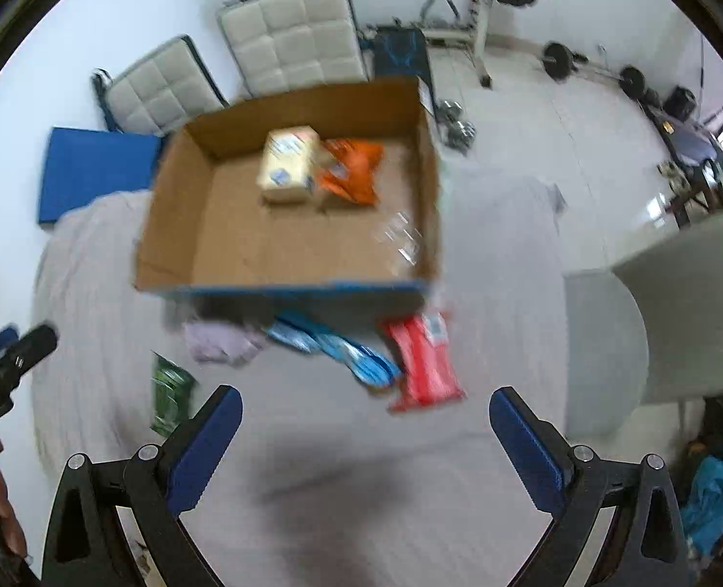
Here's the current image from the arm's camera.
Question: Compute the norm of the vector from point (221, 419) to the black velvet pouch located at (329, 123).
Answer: I don't see any black velvet pouch in this image.

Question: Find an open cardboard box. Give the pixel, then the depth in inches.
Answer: (232, 245), 14.4 in

